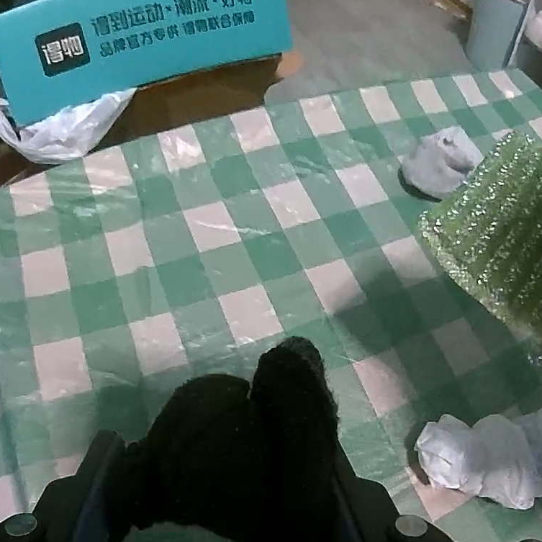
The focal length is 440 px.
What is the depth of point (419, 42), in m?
1.016
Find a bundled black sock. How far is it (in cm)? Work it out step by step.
Pixel: (237, 459)
Edges: (144, 438), (332, 462)
Span in pixels = √((332 − 144)² + (462 − 438)²) = 190 px
Actual span ≈ 4.2 cm
Depth = focal length × actual span / span in pixels = 440 × 4.2 / 190 = 9.7 cm
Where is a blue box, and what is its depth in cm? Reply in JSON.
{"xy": [73, 47], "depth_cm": 38.1}
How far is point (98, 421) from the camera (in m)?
0.228
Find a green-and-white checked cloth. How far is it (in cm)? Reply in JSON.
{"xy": [121, 274], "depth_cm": 27.2}
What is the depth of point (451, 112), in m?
0.328
